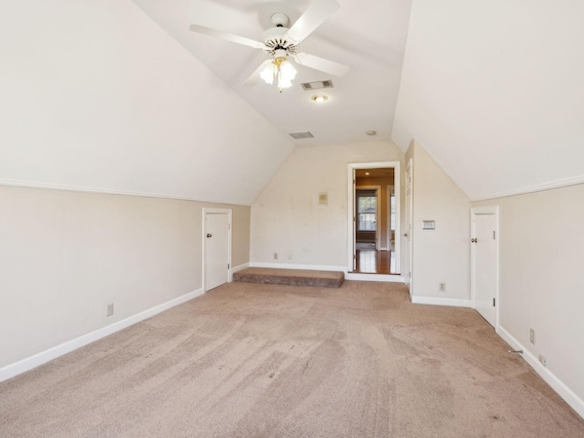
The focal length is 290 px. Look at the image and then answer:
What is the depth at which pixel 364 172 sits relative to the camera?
326 inches

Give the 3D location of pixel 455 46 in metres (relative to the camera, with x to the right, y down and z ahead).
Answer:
(1.07, -1.13, 1.83)

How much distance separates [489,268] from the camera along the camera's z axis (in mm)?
3136

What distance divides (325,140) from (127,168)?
3.30 metres

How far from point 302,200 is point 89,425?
447 cm

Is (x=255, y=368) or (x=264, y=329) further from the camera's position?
(x=264, y=329)

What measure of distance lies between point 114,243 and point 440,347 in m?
3.33

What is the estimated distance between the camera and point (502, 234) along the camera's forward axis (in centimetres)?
279

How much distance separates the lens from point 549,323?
1987mm

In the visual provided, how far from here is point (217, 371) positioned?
2270 mm

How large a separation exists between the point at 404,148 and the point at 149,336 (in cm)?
448

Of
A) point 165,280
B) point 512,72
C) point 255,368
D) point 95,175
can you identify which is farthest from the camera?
point 165,280

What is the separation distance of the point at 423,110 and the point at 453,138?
44 centimetres

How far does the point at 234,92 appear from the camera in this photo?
127 inches

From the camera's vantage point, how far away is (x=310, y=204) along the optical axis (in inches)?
222

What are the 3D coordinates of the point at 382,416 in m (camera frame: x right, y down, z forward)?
(0.55, 1.19, 1.71)

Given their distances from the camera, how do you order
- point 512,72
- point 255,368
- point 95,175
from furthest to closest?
point 95,175 → point 255,368 → point 512,72

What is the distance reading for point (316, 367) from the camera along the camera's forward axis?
2.30 meters

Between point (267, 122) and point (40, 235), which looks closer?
point (40, 235)

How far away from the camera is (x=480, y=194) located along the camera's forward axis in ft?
10.7

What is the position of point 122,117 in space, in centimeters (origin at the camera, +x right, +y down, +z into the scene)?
(-139, -84, 246)

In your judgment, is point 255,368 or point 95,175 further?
point 95,175

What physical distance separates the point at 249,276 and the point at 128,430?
3522 mm
